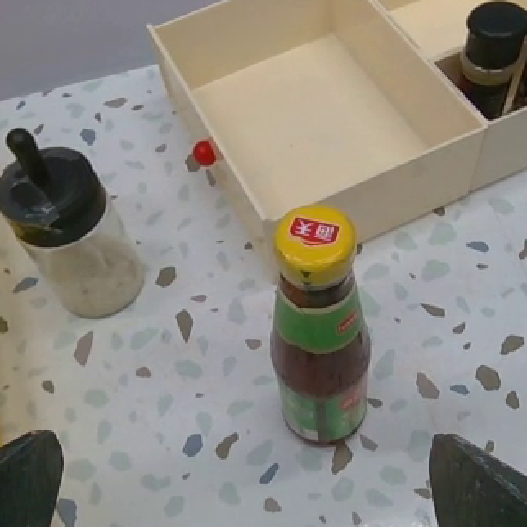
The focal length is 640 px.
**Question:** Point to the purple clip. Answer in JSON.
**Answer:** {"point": null}

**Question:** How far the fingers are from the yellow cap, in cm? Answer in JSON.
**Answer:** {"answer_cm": 12.2}

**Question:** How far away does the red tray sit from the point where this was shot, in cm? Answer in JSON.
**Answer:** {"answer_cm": null}

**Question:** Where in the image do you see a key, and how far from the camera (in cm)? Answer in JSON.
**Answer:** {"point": null, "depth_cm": null}

